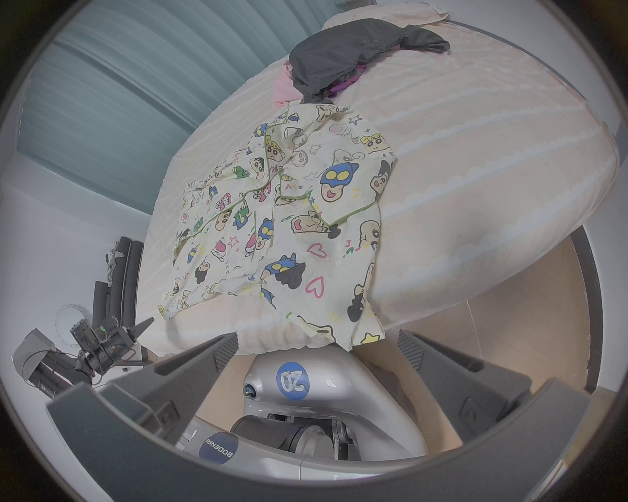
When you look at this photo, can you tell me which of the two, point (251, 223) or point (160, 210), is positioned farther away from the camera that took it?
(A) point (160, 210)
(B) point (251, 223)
(A) point (160, 210)
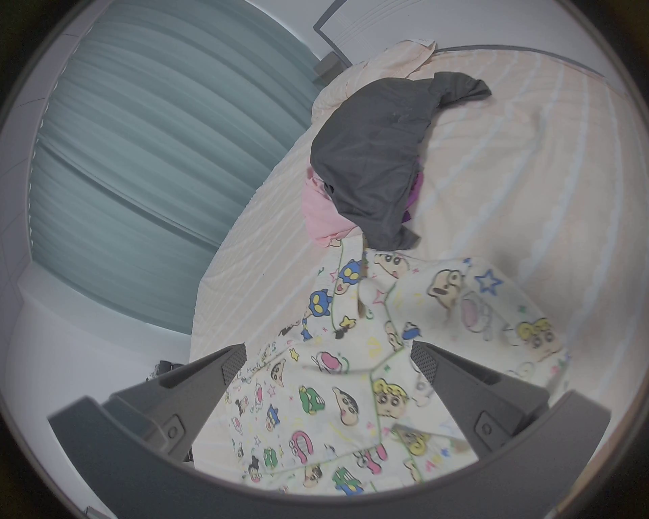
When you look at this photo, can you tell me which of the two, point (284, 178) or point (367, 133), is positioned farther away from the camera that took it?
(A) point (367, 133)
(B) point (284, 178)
(B) point (284, 178)
